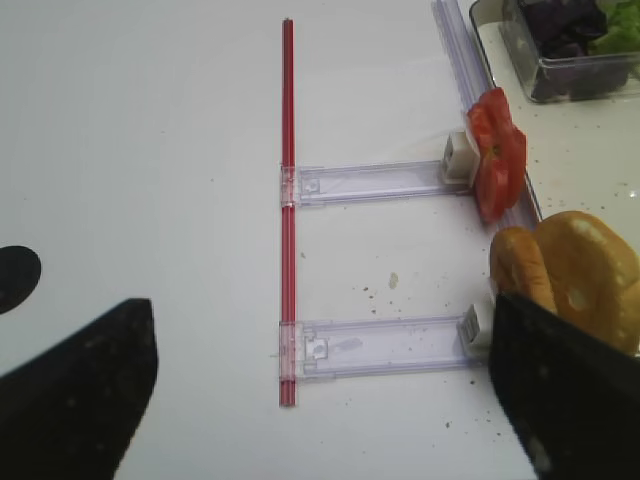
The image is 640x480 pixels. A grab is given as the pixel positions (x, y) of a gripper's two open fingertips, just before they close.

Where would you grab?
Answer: [[433, 142], [531, 167]]

